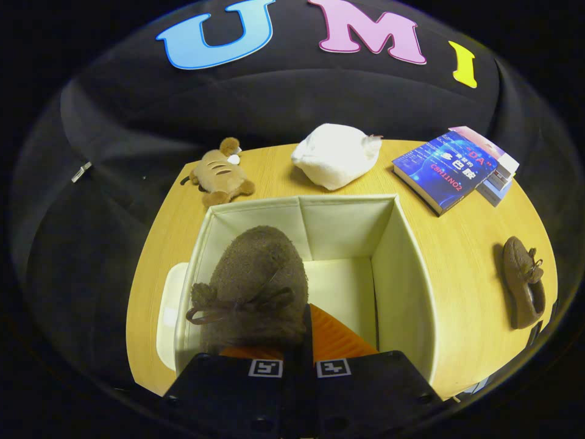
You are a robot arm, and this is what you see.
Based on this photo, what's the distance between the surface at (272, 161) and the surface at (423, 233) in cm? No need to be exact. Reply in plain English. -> The 3D distance between the surface at (272, 161) and the surface at (423, 233) comes to 40 cm.
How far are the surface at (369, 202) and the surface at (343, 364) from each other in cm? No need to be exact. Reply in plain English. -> The surface at (343, 364) lies at a distance from the surface at (369, 202) of about 16 cm.
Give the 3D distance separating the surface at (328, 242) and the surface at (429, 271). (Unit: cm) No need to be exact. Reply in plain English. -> Measured point to point, the surface at (328, 242) and the surface at (429, 271) are 19 cm apart.
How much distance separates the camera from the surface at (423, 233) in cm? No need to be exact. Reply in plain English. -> The z-distance from the camera to the surface at (423, 233) is 31 cm.
